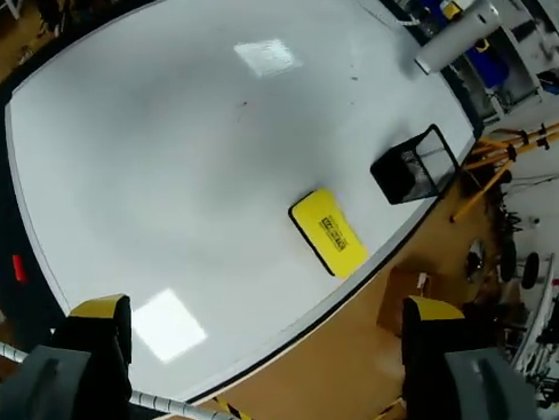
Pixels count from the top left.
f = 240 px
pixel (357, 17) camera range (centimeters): 38.4
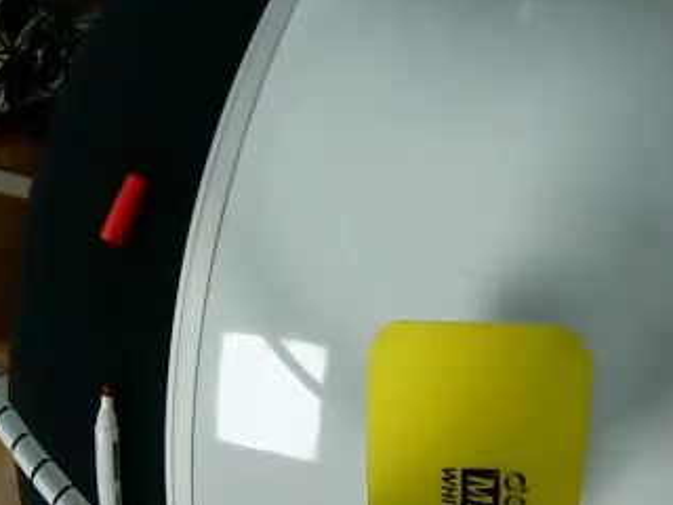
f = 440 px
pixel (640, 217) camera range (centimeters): 17.0
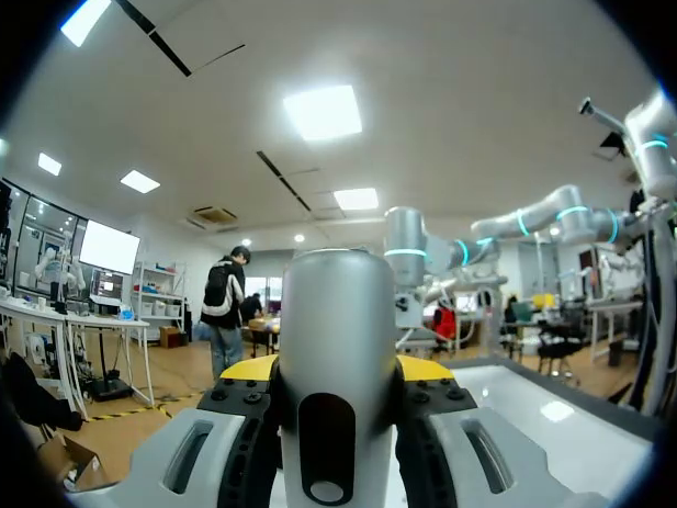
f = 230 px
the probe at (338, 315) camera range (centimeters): 8.0
